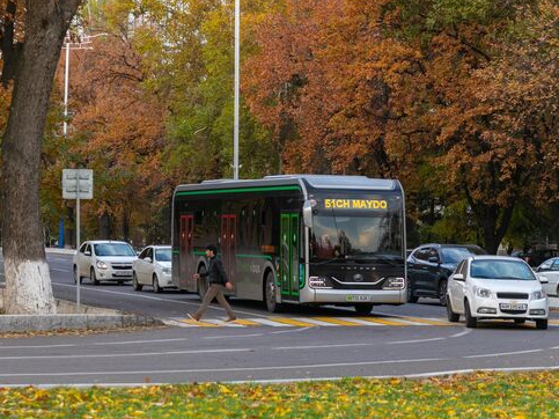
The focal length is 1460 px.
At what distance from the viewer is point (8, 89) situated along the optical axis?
34.9 m

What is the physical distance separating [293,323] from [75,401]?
56.4ft

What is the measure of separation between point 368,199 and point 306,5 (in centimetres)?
2968

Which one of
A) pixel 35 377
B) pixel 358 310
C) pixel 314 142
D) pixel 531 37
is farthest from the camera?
pixel 314 142

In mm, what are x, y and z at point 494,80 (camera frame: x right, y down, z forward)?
(6435, -3858, 43640)

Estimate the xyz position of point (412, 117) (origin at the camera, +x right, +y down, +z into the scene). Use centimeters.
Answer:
(465, -321, 5093)

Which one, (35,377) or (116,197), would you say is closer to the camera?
(35,377)

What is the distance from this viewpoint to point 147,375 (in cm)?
1765

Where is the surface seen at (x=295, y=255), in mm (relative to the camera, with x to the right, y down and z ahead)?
(367, 1035, 32999)

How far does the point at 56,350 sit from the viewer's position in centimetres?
2237

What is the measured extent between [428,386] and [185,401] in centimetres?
348

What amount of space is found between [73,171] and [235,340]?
8576 mm

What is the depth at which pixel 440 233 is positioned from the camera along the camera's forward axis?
6631 cm

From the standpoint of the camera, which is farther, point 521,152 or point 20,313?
point 521,152

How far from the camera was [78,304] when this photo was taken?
3183 cm

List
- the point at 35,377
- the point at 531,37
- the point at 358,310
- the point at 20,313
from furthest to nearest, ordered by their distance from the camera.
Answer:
the point at 531,37
the point at 358,310
the point at 20,313
the point at 35,377

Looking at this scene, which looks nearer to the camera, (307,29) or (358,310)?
(358,310)

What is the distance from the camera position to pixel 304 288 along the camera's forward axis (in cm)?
3253

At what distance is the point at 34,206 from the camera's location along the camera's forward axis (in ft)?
94.3

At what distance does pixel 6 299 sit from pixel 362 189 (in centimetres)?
876

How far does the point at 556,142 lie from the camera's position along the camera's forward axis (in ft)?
150

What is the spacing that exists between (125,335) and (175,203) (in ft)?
48.5

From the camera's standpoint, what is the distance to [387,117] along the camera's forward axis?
5180 cm
